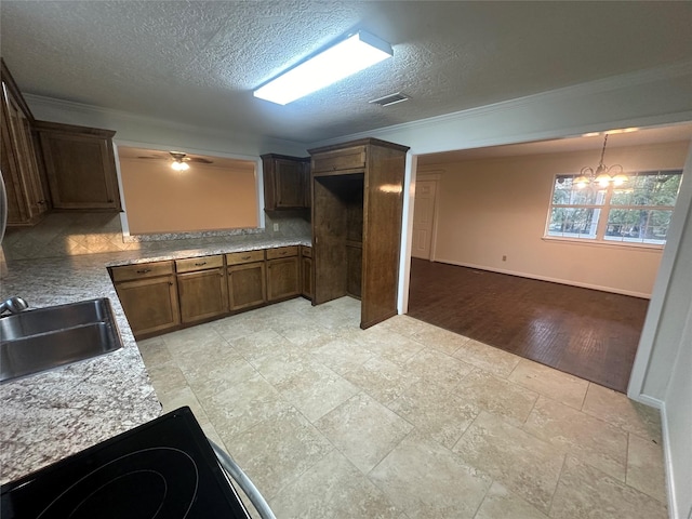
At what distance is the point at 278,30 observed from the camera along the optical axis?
158 cm

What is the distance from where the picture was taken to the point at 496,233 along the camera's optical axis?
6055mm

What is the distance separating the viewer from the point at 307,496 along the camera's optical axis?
148cm

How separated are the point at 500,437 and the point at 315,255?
278cm

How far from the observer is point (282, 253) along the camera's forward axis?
3988 mm

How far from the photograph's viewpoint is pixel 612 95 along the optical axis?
83.3 inches

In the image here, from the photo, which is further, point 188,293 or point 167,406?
point 188,293

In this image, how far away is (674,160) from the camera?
418cm

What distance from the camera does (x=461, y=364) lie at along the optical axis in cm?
266

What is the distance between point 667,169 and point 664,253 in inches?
142

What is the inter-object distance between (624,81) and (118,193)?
4.50 metres

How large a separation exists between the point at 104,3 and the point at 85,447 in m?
1.91

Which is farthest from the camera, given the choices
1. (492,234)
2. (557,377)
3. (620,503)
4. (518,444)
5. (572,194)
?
(492,234)

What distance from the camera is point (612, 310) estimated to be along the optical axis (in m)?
4.04

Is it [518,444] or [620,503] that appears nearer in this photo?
[620,503]

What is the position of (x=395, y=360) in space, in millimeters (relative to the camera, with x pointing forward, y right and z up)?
(2717, 476, -978)

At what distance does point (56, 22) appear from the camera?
150 centimetres

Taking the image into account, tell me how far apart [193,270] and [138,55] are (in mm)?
2050

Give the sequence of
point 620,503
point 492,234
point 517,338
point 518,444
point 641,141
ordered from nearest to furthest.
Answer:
point 620,503 < point 518,444 < point 517,338 < point 641,141 < point 492,234

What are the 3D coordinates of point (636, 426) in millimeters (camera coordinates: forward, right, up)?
(1969, 2036, -1171)

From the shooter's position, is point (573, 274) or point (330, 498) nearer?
point (330, 498)

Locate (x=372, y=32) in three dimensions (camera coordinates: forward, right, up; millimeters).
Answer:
(1592, 150, 1284)

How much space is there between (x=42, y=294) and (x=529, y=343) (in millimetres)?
4218
